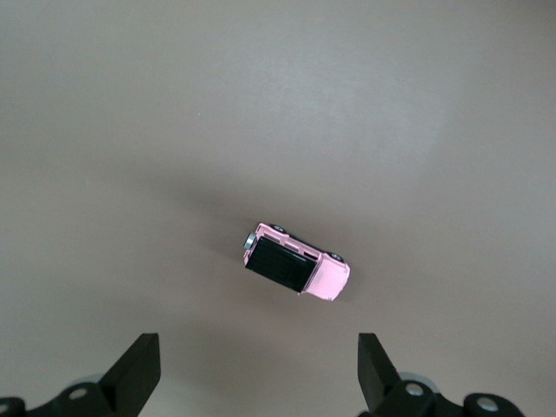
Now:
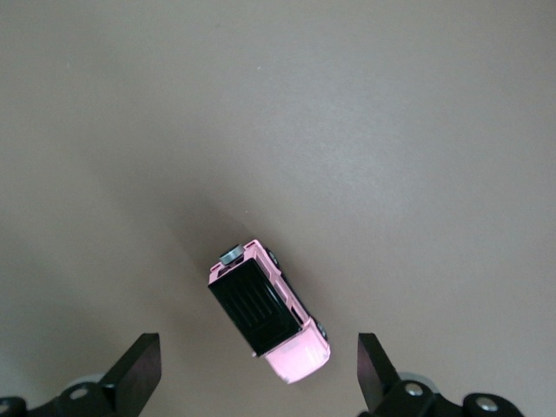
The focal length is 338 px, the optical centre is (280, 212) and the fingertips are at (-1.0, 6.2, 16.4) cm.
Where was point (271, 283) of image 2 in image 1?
[282, 245]
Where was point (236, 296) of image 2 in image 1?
[265, 264]
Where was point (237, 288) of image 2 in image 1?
[262, 259]
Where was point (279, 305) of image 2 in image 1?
[294, 255]
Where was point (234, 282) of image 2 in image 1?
[257, 256]
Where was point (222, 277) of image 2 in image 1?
[250, 257]
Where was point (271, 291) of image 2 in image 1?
[284, 250]
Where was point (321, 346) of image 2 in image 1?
[340, 267]
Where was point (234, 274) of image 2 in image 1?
[255, 252]
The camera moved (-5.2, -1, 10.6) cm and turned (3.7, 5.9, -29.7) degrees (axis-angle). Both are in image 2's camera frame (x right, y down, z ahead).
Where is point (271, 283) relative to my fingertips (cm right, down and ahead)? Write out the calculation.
Match in image 1: (282, 245)
Lens distortion: small
Corrected for the turn = (282, 245) rotated by (-3.7, -5.9, 29.7) degrees = (226, 254)
Disparity in x = 226 - 271 = -45 px
Pixels from centre = 226 - 280 = -54 px
Depth = (focal length * move right - pixels from centre * move ahead) / disparity = (338 * (-5.2) - (-54) * 10.6) / (-45) = (-1757.6 - (-572.4)) / (-45) = -1185.2 / (-45) = 26.3 cm
Right of the camera = (x - centre x) * depth / focal length = (271 - 280) * 26.3 / 338 = -0.7 cm
Down from the camera = (y - centre y) * depth / focal length = (283 - 212) * 26.3 / 338 = 5.5 cm
Offset = (right, down, depth) - fingertips = (-0.7, 5.5, 26.3) - (-1.0, 6.2, 16.4) = (0.3, -0.7, 9.9) cm
Between the fingers? no
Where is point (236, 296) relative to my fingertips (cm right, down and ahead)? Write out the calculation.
Match in image 1: (265, 264)
Lens distortion: small
Corrected for the turn = (265, 264) rotated by (-3.7, -5.9, 29.7) degrees = (201, 263)
Disparity in x = 201 - 236 = -35 px
Pixels from centre = 201 - 280 = -79 px
Depth = (focal length * move right - pixels from centre * move ahead) / disparity = (338 * (-5.2) - (-79) * 10.6) / (-35) = (-1757.6 - (-837.4)) / (-35) = -920.2 / (-35) = 26.3 cm
Right of the camera = (x - centre x) * depth / focal length = (236 - 280) * 26.3 / 338 = -3.4 cm
Down from the camera = (y - centre y) * depth / focal length = (296 - 212) * 26.3 / 338 = 6.5 cm
Offset = (right, down, depth) - fingertips = (-3.4, 6.5, 26.3) - (-1.0, 6.2, 16.4) = (-2.4, 0.3, 9.9) cm
Between the fingers? no
